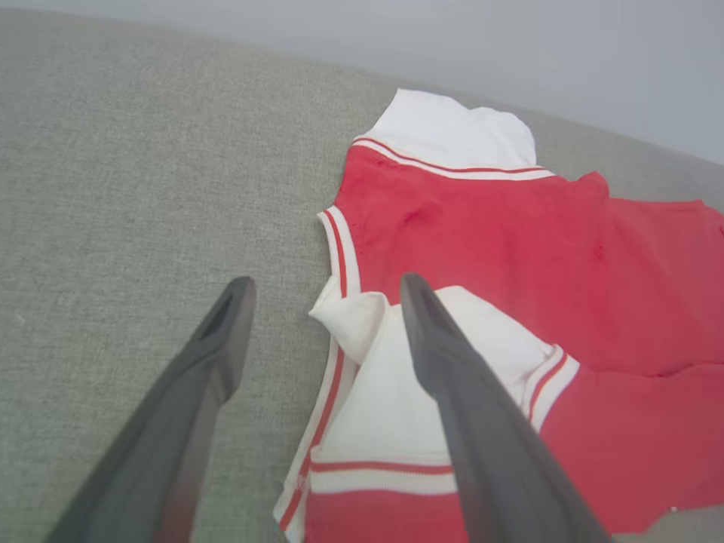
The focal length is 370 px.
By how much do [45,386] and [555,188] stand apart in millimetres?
334

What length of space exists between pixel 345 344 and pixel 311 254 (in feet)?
0.22

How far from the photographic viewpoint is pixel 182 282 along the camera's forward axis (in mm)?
189

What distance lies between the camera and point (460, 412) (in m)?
0.07

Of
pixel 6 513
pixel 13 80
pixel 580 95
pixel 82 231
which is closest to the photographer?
pixel 6 513

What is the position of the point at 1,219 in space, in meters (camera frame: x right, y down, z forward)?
(-0.188, -0.027, 0.179)

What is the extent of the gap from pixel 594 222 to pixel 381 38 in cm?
35.6

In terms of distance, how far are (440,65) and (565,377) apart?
1.489 feet

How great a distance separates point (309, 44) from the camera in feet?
1.54

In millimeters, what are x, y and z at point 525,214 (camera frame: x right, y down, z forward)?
(117, -41, 272)

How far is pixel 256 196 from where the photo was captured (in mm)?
229

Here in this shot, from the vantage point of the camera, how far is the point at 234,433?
16.6 cm

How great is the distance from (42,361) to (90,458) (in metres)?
0.05

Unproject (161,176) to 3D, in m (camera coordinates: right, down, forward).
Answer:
(-0.121, -0.057, 0.217)

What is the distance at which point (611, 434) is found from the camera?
0.659ft

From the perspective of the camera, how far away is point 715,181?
44.7cm

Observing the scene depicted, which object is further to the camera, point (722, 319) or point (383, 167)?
point (722, 319)

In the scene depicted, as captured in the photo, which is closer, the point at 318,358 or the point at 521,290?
the point at 318,358

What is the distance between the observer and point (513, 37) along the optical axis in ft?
1.56

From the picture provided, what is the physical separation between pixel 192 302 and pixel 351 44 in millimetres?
429

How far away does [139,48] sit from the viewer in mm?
278

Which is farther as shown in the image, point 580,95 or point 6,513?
point 580,95

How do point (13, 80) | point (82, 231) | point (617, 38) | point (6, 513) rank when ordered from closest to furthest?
1. point (6, 513)
2. point (82, 231)
3. point (13, 80)
4. point (617, 38)
